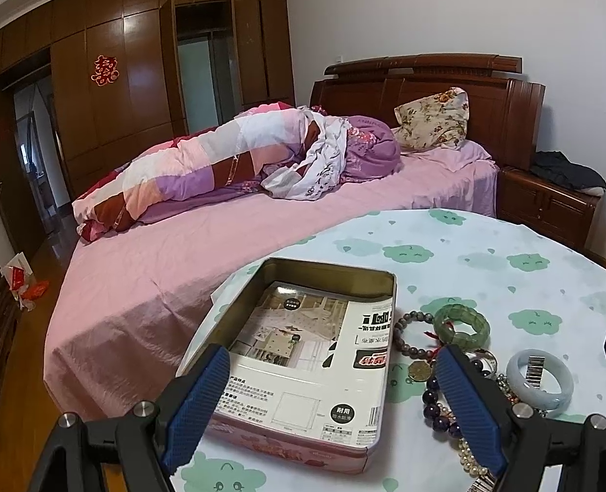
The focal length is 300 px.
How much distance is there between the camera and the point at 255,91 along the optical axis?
289.6 centimetres

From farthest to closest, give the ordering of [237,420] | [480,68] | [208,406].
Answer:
[480,68] → [237,420] → [208,406]

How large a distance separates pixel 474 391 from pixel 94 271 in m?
1.035

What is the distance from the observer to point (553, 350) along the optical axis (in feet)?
0.685

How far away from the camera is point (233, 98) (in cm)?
299.8

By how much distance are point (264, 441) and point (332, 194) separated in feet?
3.106

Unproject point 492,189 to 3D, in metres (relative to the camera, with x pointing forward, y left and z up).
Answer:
(1.193, -0.884, 0.285)

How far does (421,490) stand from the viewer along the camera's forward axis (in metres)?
0.140

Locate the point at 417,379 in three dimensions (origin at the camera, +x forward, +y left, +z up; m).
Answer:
(0.227, -0.097, -0.115)

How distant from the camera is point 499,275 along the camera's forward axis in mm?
323

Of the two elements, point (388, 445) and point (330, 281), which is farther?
point (330, 281)

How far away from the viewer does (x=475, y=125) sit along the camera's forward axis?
130.6 centimetres

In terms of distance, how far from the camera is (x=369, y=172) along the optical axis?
114.2cm

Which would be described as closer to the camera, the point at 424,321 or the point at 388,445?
the point at 388,445

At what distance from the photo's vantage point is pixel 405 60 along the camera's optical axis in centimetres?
164.9

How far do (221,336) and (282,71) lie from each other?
11.286 ft

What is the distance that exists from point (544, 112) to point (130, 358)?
2.025 metres

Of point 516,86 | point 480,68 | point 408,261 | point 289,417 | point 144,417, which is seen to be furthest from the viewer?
point 480,68

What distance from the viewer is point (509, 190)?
1.161 metres

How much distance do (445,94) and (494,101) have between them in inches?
10.91

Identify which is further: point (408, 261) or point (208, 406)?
point (408, 261)

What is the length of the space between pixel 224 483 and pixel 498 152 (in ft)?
5.349

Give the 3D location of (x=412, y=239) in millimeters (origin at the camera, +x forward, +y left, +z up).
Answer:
(420, -160, 10)
